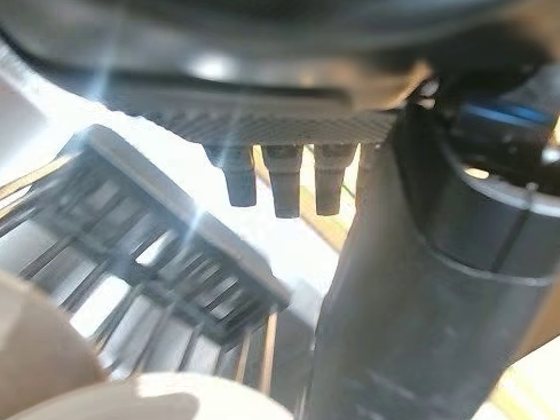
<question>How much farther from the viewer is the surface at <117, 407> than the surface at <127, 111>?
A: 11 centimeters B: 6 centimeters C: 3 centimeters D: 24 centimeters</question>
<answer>A</answer>
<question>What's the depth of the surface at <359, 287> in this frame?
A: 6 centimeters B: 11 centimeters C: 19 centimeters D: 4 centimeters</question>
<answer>A</answer>
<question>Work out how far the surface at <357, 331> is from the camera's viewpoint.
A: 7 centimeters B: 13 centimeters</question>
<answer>A</answer>
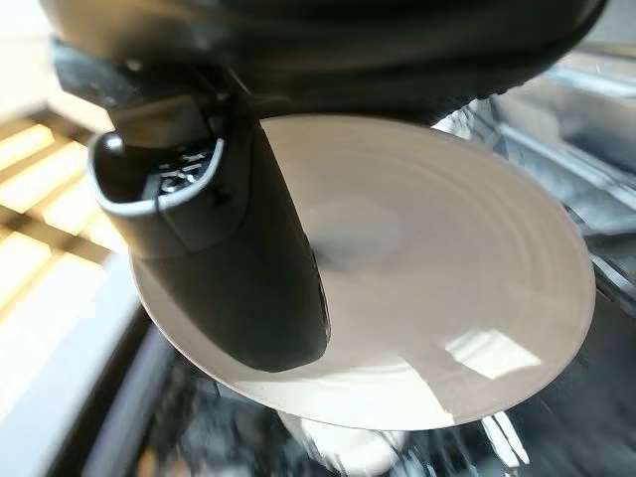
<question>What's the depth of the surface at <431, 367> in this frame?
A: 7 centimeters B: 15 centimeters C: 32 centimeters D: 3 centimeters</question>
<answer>B</answer>
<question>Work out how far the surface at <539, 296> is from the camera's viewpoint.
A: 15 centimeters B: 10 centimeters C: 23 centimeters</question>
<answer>B</answer>
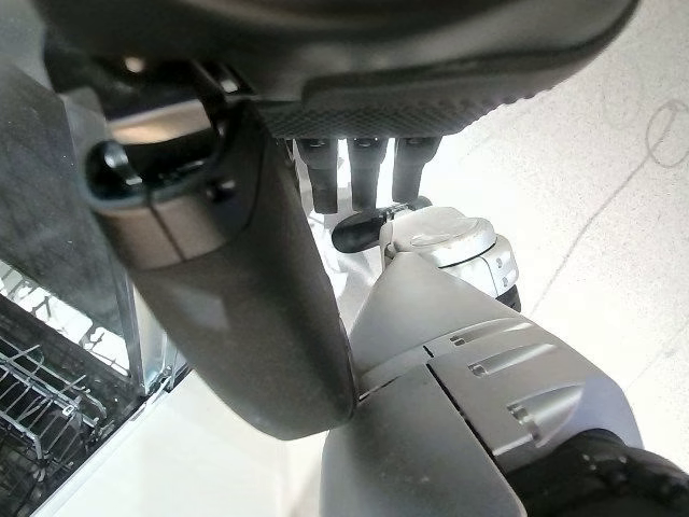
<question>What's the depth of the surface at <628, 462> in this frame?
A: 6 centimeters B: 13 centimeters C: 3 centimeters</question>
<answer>A</answer>
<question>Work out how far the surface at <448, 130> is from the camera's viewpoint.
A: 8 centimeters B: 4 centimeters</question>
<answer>A</answer>
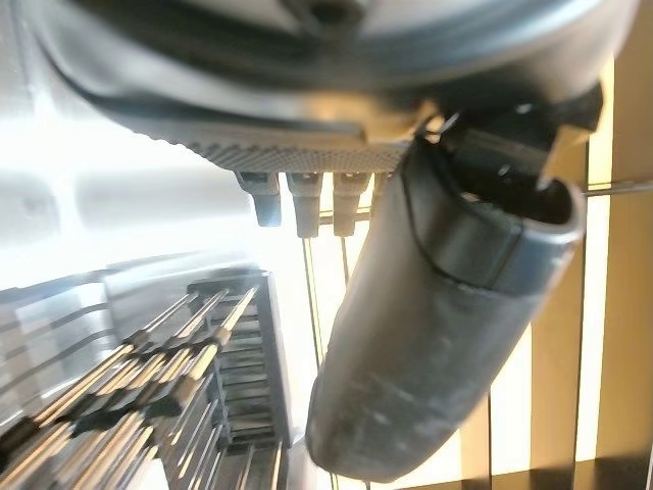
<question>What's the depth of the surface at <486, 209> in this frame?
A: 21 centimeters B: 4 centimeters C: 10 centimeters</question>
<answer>B</answer>
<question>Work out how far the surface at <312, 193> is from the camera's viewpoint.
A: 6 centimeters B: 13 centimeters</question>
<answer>B</answer>
